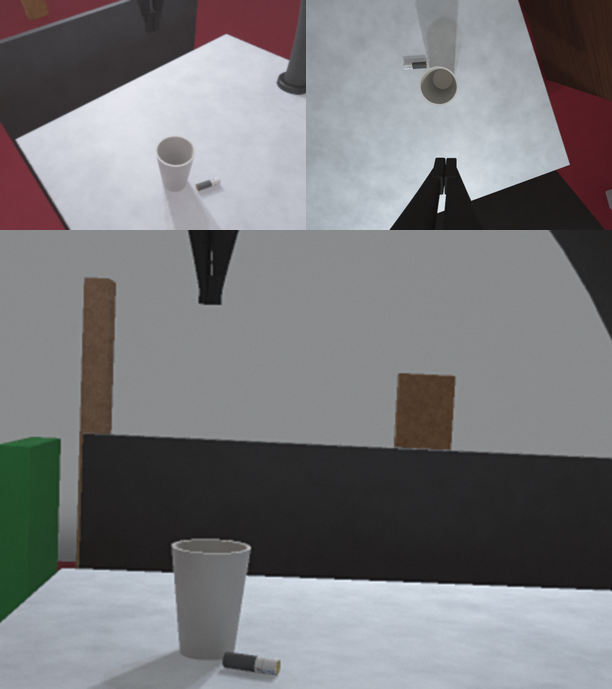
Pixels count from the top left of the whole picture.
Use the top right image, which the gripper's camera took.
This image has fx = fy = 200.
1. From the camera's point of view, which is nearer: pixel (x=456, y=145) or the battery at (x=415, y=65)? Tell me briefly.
The battery at (x=415, y=65), I think.
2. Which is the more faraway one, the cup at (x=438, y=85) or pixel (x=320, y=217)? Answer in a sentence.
I think pixel (x=320, y=217).
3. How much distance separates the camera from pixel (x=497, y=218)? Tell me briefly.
0.688 metres.
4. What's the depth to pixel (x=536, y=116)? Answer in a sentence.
I'd estimate 0.497 metres.
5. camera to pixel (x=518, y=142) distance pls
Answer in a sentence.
Pixel (x=518, y=142) sits about 0.519 metres away.
